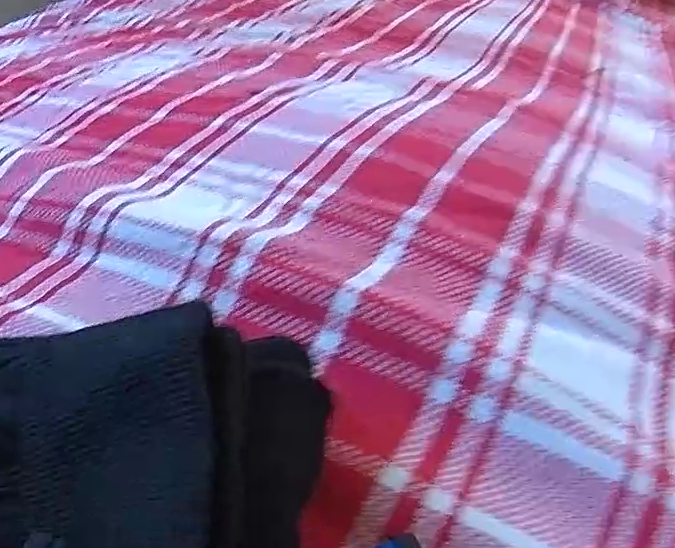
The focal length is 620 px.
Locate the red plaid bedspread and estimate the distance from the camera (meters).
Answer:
(563, 295), 0.229 meters

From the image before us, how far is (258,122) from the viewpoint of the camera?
1.076ft

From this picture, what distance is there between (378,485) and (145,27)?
514 millimetres

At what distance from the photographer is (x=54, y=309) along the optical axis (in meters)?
0.205

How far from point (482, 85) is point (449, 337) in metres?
0.301

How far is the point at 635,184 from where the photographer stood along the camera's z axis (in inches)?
13.01

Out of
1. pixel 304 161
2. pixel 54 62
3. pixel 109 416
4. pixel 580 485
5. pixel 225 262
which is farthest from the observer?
pixel 54 62

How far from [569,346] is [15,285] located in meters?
0.208

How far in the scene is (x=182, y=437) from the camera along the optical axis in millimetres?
119

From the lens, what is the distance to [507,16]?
67.4 cm

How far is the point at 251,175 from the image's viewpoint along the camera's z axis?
0.278m

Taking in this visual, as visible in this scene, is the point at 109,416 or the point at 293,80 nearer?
the point at 109,416

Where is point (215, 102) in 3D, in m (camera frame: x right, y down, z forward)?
(-0.069, -0.104, 0.353)

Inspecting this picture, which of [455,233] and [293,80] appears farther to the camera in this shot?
[293,80]

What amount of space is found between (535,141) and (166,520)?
1.016ft

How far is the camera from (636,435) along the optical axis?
181 mm

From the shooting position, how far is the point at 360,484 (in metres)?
0.159

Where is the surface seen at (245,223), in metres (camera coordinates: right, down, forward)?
(-0.036, -0.021, 0.246)
